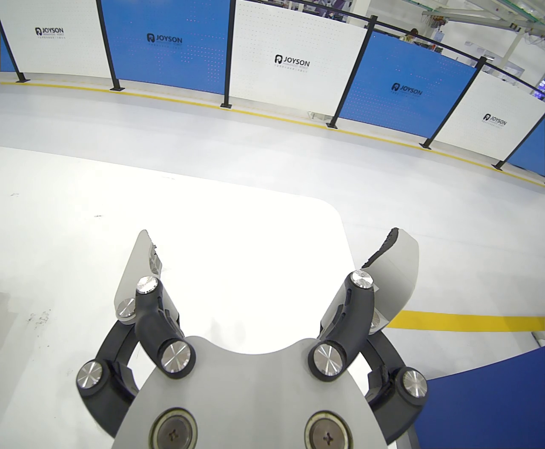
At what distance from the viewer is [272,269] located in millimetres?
317

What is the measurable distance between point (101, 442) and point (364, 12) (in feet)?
10.835

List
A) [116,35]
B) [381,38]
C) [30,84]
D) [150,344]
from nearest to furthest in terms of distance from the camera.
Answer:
[150,344] → [381,38] → [116,35] → [30,84]

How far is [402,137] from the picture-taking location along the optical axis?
257.2 cm

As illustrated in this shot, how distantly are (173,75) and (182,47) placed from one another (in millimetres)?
320

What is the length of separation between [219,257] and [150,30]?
9.416 ft

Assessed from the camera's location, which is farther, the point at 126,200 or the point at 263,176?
the point at 263,176

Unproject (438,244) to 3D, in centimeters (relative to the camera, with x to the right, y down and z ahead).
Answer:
(137.4, 16.2, 140.7)

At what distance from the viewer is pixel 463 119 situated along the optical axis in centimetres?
233.2

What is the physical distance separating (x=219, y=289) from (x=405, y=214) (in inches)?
71.78

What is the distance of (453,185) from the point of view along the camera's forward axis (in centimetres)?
205.8

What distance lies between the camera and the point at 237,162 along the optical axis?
5.535 ft

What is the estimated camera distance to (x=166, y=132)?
1.857 meters

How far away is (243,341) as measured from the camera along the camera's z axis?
0.809ft

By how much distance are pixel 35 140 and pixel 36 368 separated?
2156 millimetres

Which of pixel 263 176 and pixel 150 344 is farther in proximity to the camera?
pixel 263 176

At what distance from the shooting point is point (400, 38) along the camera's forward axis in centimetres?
188.8

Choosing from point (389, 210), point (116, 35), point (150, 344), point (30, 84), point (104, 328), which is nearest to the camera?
point (150, 344)

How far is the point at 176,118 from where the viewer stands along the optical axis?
2.060 metres

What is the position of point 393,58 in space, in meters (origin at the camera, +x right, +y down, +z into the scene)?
(1.530, -1.790, 2.003)

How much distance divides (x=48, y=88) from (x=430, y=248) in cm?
420.9

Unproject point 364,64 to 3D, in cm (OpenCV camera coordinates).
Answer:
(121.4, -173.5, 206.8)

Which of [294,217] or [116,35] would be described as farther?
[116,35]
